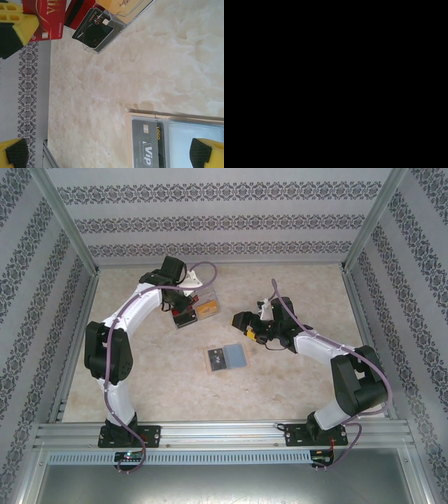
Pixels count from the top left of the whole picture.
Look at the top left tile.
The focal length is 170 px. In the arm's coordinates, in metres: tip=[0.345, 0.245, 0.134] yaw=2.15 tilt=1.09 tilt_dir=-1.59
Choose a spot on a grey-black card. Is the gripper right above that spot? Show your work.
Grey-black card: pixel (147, 150)
Where the gripper would land: (213, 125)
Offset right in the picture ≈ -0.083 m
Offset up in the picture ≈ -0.045 m
Picture right, in the arm's axes = (cos(yaw), sin(yaw)) = (cos(2.15), sin(2.15)) = (-0.547, 0.837)
Picture up, in the arm's axes = (-sin(yaw), cos(yaw)) = (-0.837, -0.547)
Move = offset right · picture right + offset up · picture up = -0.083 · (-0.547, 0.837) + (-0.045) · (-0.837, -0.547) = (0.083, -0.045) m
Goal = tip + move = (0.345, 0.245) + (0.083, -0.045) = (0.428, 0.200) m
Length of the move = √(0.083² + (-0.045)²) = 0.094 m
Lined up (within 0.02 m)? 0.094 ≥ 0.02, so no
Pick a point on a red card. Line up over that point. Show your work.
Red card: pixel (42, 11)
Where the gripper would land: (213, 125)
Offset right in the picture ≈ -0.145 m
Offset up in the picture ≈ 0.139 m
Picture right, in the arm's axes = (cos(yaw), sin(yaw)) = (cos(2.15), sin(2.15)) = (-0.547, 0.837)
Picture up, in the arm's axes = (-sin(yaw), cos(yaw)) = (-0.837, -0.547)
Move = offset right · picture right + offset up · picture up = -0.145 · (-0.547, 0.837) + 0.139 · (-0.837, -0.547) = (-0.037, -0.197) m
Goal = tip + move = (0.345, 0.245) + (-0.037, -0.197) = (0.308, 0.048) m
Length of the move = √((-0.037)² + (-0.197)²) = 0.200 m
Already lined up (within 0.02 m)? 0.200 ≥ 0.02, so no
